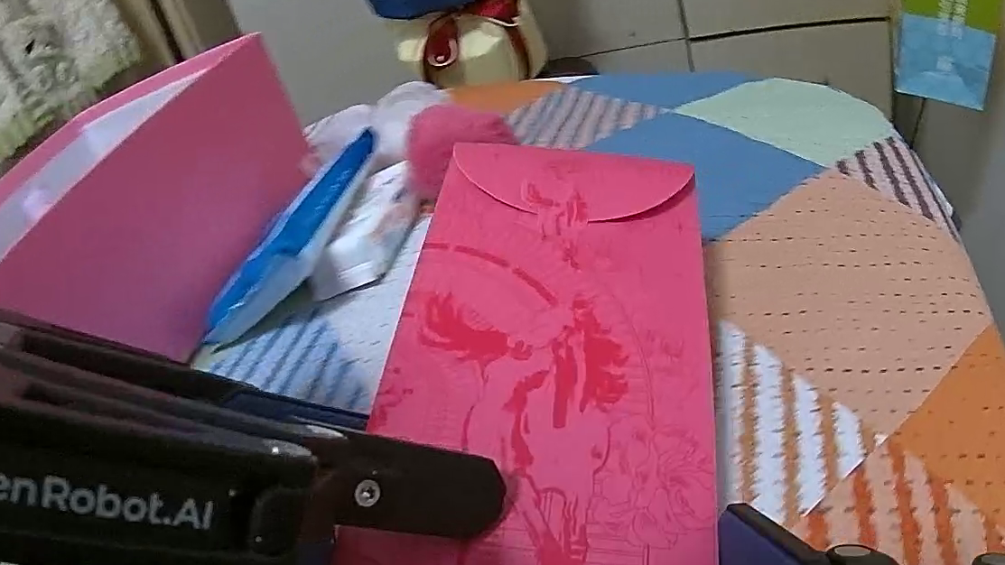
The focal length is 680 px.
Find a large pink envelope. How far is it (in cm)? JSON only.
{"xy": [551, 340], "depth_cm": 17.4}
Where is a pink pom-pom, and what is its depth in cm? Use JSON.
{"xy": [446, 125], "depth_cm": 33.2}
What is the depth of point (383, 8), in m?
0.739
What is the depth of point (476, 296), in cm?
18.4
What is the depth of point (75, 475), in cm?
6.2
